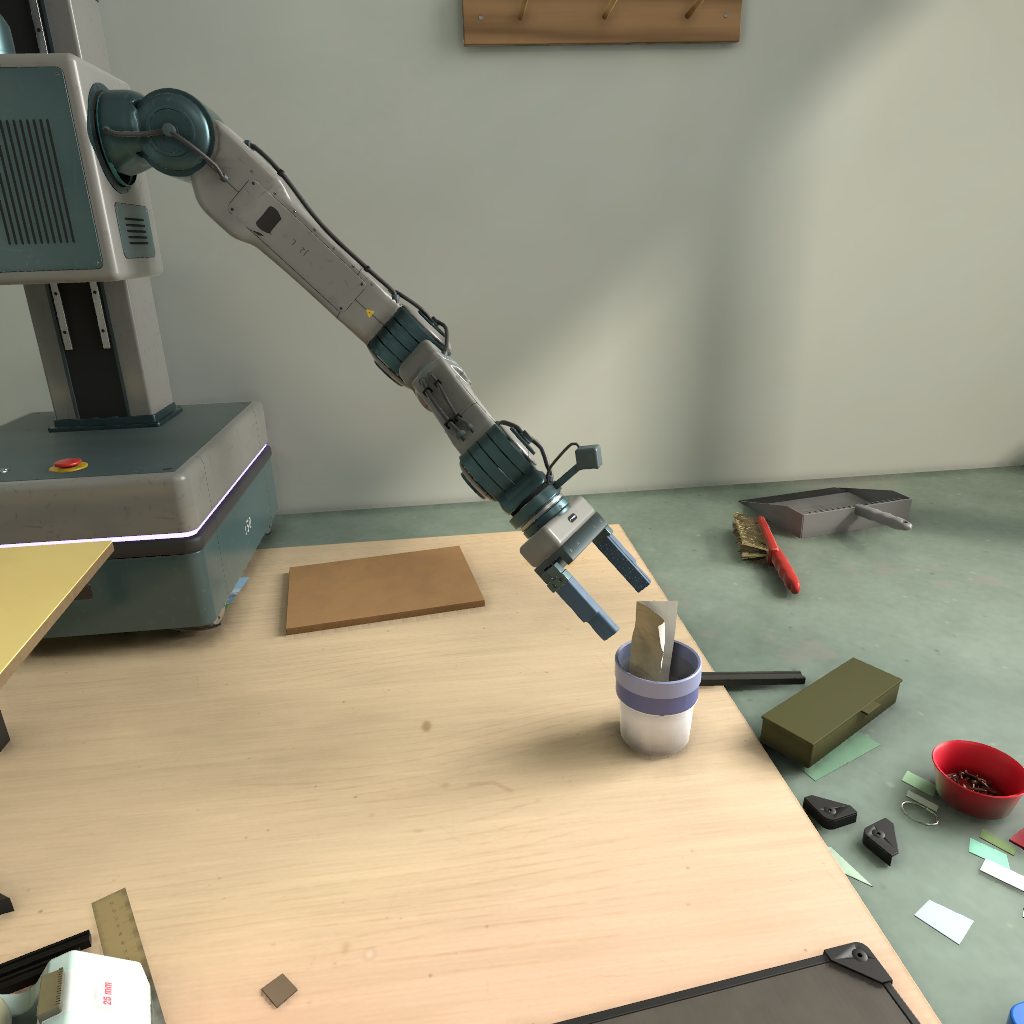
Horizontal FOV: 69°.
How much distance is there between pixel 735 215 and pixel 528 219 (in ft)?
1.355

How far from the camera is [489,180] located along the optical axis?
1.406 metres

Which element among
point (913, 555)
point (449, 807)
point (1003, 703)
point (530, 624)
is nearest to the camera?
point (449, 807)

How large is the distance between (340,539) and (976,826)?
1.104 metres

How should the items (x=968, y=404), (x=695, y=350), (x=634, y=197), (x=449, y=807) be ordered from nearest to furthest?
(x=449, y=807), (x=634, y=197), (x=695, y=350), (x=968, y=404)

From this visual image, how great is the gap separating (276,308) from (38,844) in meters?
1.013

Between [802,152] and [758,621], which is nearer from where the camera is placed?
[758,621]

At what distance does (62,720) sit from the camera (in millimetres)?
926

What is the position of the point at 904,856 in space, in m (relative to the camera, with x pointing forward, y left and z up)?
(0.702, -0.369, -0.324)

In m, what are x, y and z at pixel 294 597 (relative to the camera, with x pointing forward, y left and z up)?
(1.189, 0.347, -0.136)

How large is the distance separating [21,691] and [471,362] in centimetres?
95.1

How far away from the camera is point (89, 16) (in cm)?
111.9

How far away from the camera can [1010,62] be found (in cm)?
143.0

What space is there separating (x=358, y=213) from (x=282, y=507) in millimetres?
617

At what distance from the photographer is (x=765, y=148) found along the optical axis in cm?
143.8

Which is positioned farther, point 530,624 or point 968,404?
point 968,404

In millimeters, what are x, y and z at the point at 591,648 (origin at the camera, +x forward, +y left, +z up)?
(1043, -111, -191)

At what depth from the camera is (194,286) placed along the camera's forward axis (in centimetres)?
141.7

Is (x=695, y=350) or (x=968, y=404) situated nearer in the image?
(x=695, y=350)

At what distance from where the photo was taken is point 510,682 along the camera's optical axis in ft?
3.188

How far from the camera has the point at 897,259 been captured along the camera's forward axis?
1542mm

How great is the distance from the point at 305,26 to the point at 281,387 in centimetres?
63.4

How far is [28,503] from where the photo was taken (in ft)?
3.216
